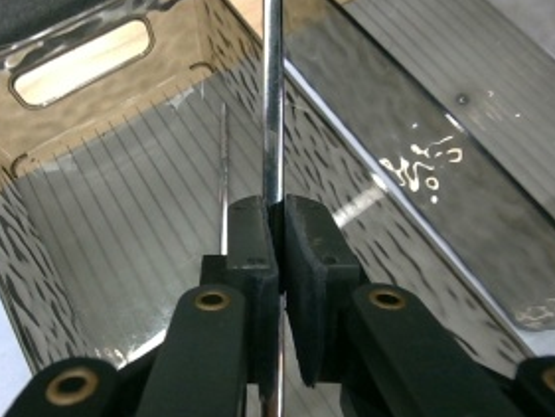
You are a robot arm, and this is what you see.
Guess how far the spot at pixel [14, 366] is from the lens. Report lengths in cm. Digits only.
21.6
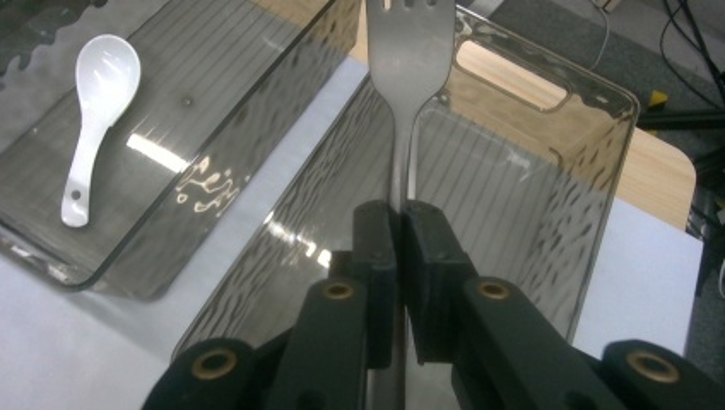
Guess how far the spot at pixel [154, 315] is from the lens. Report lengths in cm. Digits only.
22.7
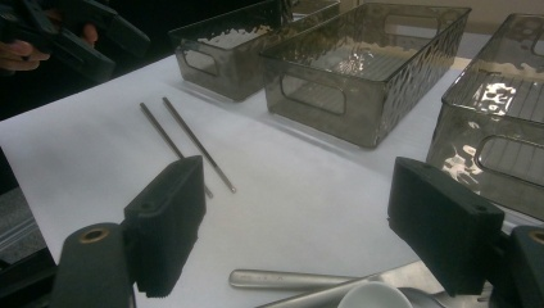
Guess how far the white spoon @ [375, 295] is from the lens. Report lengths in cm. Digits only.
16.3
